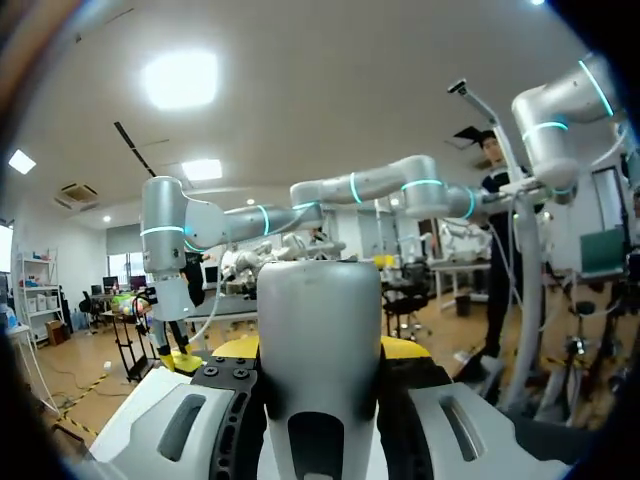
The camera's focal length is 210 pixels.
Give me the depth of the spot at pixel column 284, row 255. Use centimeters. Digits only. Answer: 157.5
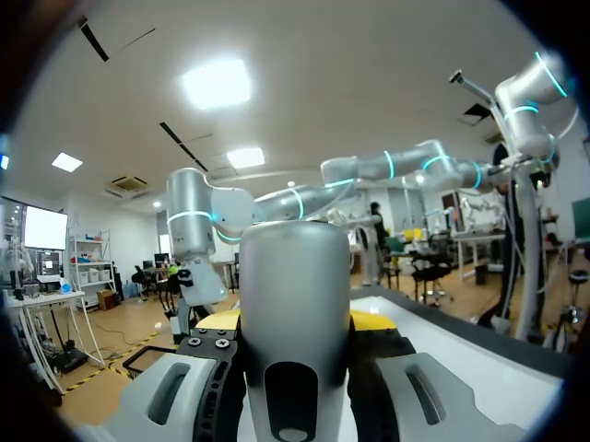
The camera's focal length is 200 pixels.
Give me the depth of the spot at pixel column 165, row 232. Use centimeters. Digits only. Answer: 464.2
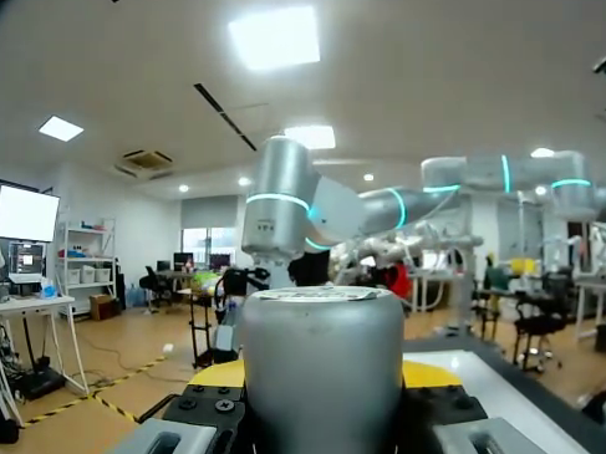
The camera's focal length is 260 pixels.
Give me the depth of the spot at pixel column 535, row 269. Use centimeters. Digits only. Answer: 333.4
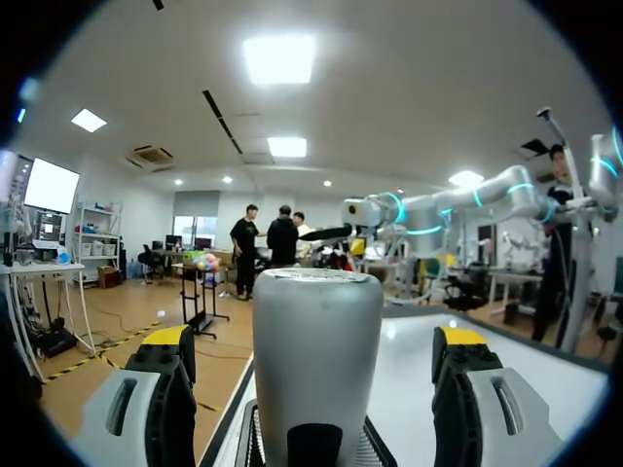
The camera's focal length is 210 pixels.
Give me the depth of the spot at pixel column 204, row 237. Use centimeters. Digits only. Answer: 459.1
